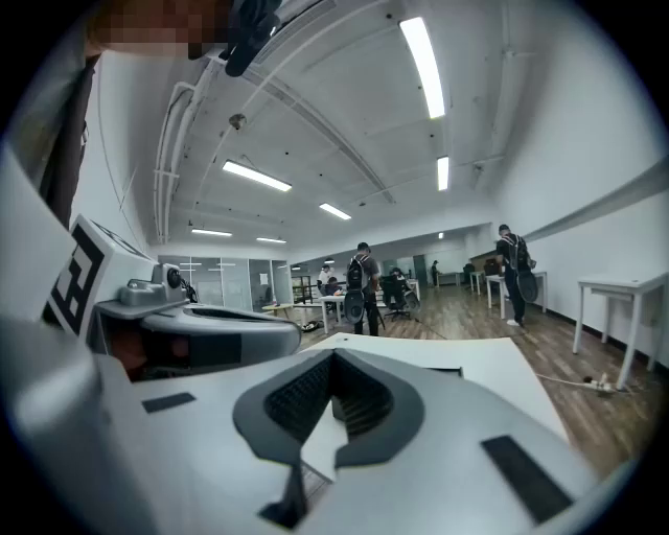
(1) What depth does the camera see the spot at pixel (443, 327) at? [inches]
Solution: The camera is separated from the spot at pixel (443, 327) by 93.4 inches.
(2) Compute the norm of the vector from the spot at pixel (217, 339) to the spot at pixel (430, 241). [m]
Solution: Going straight from the spot at pixel (217, 339) to the spot at pixel (430, 241) covers 5.931 metres.
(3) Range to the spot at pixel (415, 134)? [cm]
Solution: Measured from the camera, the spot at pixel (415, 134) is 204.5 centimetres away.
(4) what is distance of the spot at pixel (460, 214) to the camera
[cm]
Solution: From the lens, the spot at pixel (460, 214) is about 348.8 centimetres away.
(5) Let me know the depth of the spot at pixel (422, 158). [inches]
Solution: The z-distance from the camera to the spot at pixel (422, 158) is 103.2 inches.
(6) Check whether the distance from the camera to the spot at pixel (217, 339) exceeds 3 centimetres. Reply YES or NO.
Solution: YES
